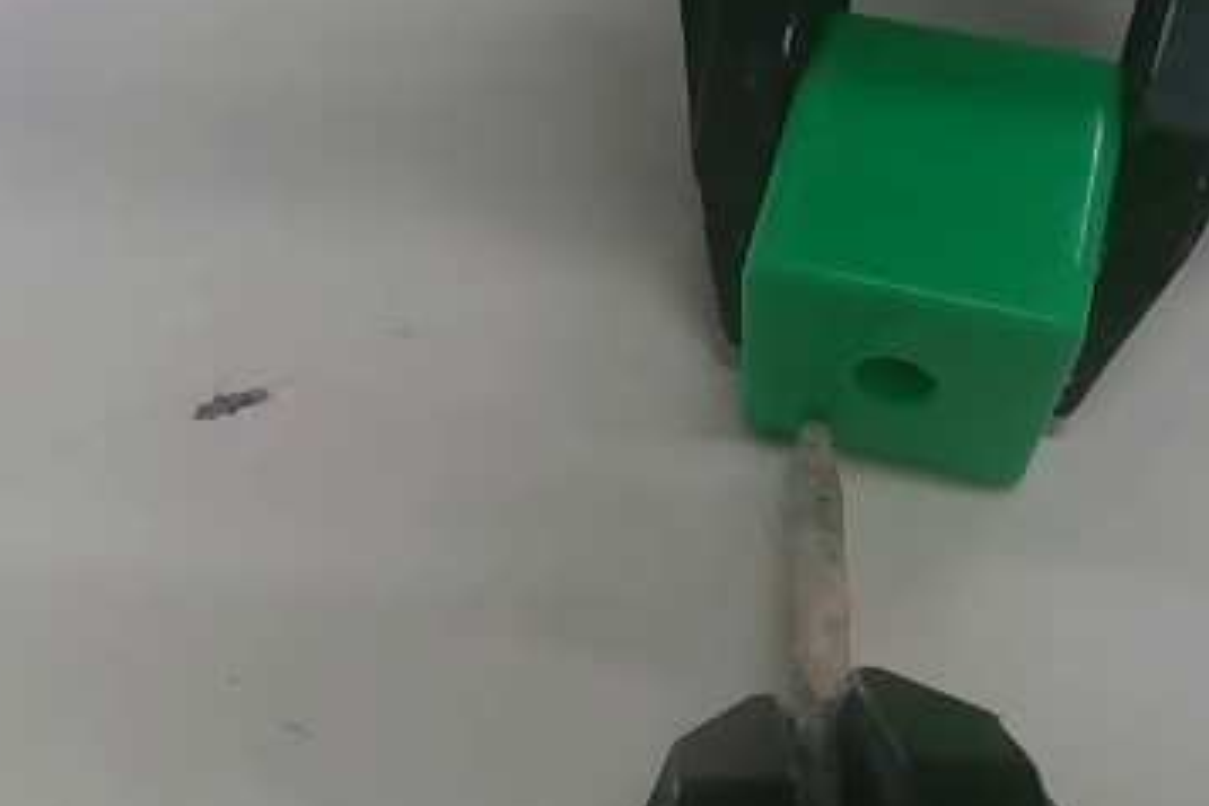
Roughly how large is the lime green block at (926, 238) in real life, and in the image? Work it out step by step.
True span ~ 3.8 cm
Edge pixels: (883, 457), (968, 35)
Span in the image = sqrt((968 - 883)**2 + (457 - 35)**2) = 430 px
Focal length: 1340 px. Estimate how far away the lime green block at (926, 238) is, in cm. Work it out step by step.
Distance from the camera = focal length * true span / span in the image = 1340 * 3.8 / 430 = 11.8 cm
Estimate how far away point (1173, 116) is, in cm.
11.2
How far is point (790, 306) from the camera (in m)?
0.112
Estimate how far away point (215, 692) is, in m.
0.119
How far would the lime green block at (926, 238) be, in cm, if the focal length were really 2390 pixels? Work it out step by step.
Distance from the camera = focal length * true span / span in the image = 2390 * 3.8 / 430 = 21.1 cm
